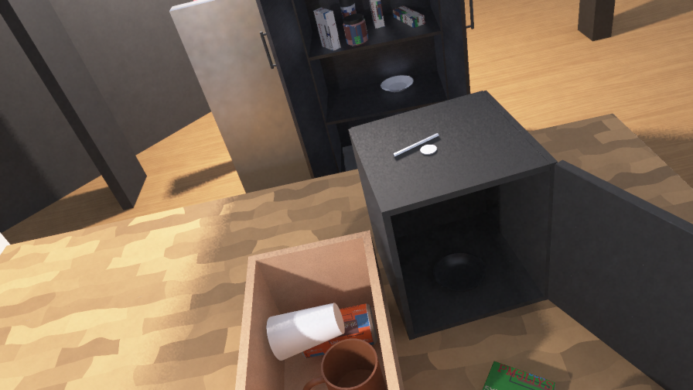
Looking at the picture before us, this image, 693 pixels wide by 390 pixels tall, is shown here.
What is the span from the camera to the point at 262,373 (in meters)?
0.706

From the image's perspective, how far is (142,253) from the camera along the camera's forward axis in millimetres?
1156

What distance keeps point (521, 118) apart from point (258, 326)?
2093 millimetres

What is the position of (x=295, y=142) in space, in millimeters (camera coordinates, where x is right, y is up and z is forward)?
(-232, 235, 2269)

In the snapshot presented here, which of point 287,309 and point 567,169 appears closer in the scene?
point 567,169

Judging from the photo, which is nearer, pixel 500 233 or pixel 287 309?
pixel 287 309

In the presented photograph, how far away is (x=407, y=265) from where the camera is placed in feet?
3.091

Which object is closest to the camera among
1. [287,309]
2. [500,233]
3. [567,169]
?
[567,169]

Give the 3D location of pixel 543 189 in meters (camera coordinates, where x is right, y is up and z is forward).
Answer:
(0.277, 0.008, 0.709)

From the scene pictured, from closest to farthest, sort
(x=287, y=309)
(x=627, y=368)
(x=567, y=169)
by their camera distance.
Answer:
(x=567, y=169) < (x=627, y=368) < (x=287, y=309)

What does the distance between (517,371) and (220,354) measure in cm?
49.4

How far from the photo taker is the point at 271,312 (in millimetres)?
829

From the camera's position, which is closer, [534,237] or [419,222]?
[534,237]

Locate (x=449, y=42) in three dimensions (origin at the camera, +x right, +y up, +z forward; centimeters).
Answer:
(38.9, 57.2, 189.6)

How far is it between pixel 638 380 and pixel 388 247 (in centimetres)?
39.2

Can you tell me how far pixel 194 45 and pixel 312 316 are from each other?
1.542 meters

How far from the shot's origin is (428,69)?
2.372m

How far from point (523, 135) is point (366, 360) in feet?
1.344

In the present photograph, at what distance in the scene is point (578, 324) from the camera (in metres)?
0.785

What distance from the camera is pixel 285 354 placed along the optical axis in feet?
2.456

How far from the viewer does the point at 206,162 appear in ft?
9.194

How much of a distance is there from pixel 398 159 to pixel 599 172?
54.2cm

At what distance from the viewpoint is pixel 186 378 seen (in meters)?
0.860
